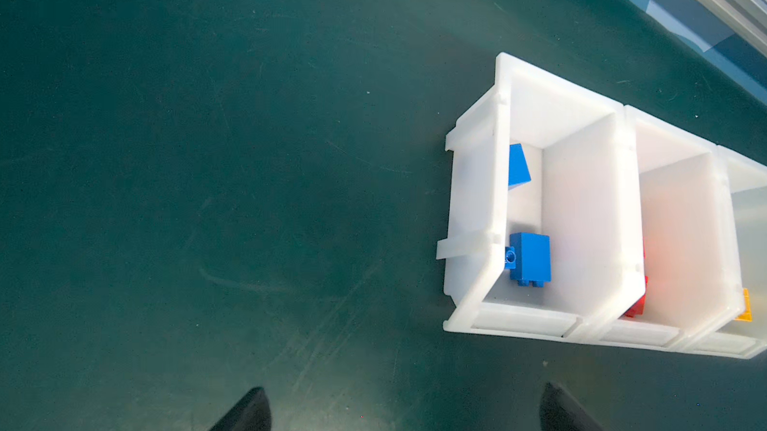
Query: How much do the fingers need to go left or right to get in line with the small blue lego at (530,244)? I need it in centimeters.
Result: 11.1cm right
Query: how far ahead of the gripper tips is the small blue lego at (530,244) along its axis
I need it in centimeters.
Result: approximately 17.1cm
